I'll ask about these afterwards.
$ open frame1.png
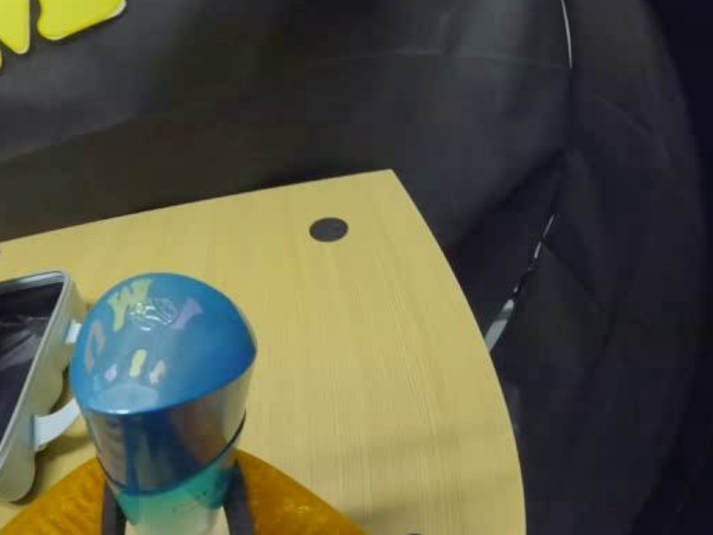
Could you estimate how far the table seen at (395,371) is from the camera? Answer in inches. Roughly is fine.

It's about 18 inches away.

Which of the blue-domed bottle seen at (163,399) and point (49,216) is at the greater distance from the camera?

Point (49,216) sits farther back.

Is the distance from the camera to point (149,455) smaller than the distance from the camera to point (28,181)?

Yes

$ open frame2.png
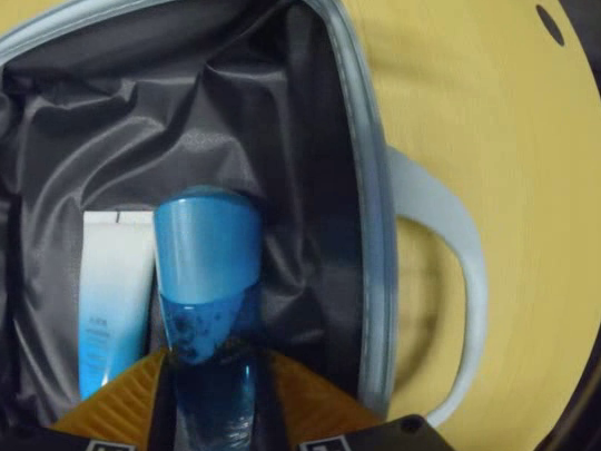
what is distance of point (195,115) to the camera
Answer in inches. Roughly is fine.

Roughly 6 inches from the viewpoint.

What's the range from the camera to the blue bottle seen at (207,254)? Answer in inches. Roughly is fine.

Around 5 inches.

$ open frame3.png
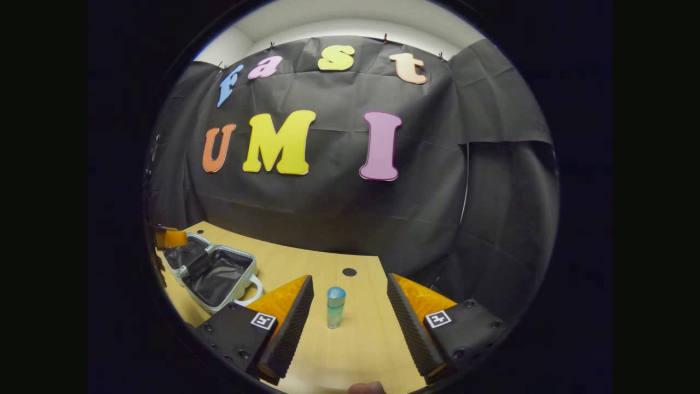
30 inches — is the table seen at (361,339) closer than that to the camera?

Yes

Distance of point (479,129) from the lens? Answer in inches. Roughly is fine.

Looks like 24 inches.

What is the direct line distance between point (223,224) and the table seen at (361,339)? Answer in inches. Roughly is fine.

Best guess: 36 inches.

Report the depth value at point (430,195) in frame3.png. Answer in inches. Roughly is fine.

Point (430,195) in frame3.png sits about 30 inches away.

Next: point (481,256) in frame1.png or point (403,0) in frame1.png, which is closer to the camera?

Point (403,0) in frame1.png is closer to the camera.

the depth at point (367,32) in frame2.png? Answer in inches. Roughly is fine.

It's about 8 inches away.

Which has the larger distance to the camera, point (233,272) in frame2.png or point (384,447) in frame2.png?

Point (233,272) in frame2.png, by depth.

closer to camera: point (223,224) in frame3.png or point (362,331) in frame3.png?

The closer one is point (362,331) in frame3.png.

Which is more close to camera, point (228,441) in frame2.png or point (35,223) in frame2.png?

Looks like point (228,441) in frame2.png.

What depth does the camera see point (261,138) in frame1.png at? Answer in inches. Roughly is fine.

About 28 inches.

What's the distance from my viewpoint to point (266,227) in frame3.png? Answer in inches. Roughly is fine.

I'd estimate 32 inches.

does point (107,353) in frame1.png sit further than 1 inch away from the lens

Yes

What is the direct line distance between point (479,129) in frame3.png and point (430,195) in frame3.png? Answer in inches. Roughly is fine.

Around 19 inches.

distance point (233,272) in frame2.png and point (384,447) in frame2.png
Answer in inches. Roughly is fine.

About 3 inches apart.

